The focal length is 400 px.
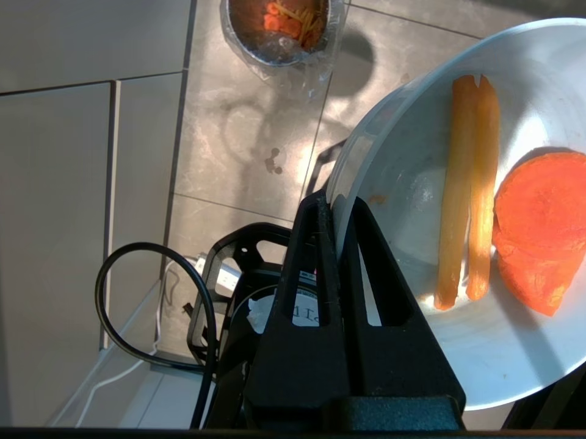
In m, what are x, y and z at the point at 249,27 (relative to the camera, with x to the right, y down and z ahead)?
(-0.089, -0.393, 0.821)

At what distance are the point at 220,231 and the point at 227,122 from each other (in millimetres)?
331

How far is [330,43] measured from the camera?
0.748 meters

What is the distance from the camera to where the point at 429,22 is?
0.956 metres

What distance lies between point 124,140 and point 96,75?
0.548 feet

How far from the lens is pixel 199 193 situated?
1.182 metres

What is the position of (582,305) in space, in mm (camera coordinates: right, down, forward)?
(139, 41, 188)

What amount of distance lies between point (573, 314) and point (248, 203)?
3.390 feet

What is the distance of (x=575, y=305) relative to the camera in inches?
7.48

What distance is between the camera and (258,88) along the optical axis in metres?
1.048

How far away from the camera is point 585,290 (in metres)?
0.190

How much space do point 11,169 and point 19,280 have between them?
0.158 m

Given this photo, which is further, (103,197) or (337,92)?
(337,92)

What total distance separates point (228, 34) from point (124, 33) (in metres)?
0.205

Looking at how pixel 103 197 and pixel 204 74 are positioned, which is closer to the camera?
pixel 103 197

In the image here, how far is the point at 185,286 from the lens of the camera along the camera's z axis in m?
1.290

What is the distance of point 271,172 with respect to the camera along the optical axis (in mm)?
1139

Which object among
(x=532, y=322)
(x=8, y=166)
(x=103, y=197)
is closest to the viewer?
(x=532, y=322)

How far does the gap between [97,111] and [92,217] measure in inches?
7.28

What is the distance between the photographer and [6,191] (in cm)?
47.0

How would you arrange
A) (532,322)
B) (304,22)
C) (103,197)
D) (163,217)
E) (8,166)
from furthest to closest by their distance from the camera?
(163,217) > (304,22) > (103,197) > (8,166) > (532,322)

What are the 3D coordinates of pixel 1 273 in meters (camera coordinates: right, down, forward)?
(-0.359, 0.067, 0.492)

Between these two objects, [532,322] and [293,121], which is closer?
[532,322]
